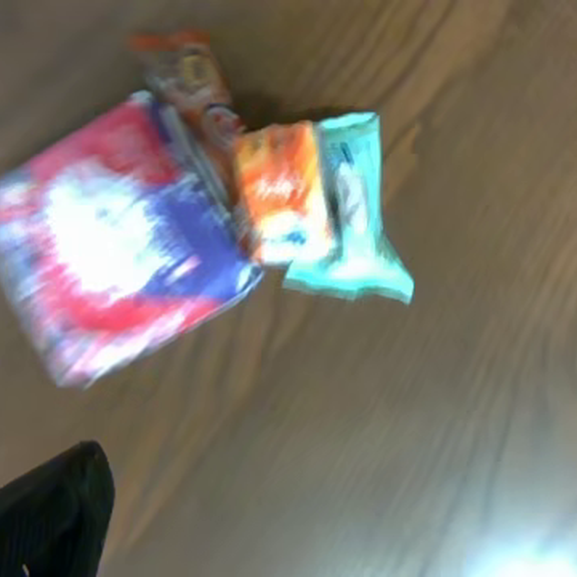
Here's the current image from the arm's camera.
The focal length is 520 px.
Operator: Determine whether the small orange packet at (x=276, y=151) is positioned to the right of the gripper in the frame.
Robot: no
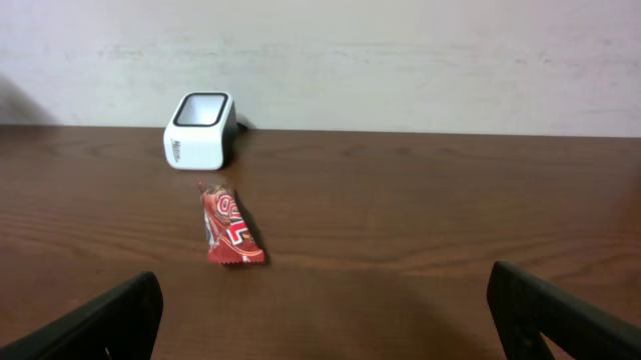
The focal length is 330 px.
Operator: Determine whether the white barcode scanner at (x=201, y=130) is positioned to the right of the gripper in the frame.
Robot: no
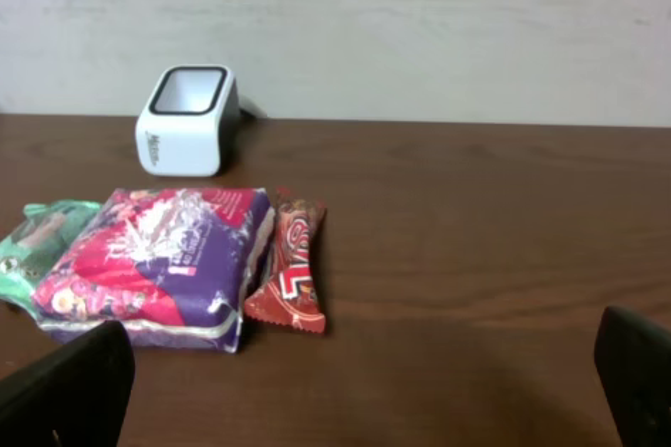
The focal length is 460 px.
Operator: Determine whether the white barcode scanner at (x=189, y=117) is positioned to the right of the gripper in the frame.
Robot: no
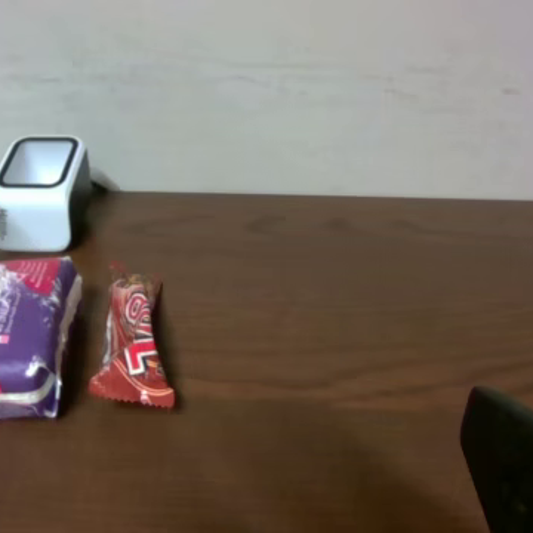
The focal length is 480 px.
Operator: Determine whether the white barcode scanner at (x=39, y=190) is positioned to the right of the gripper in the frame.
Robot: no
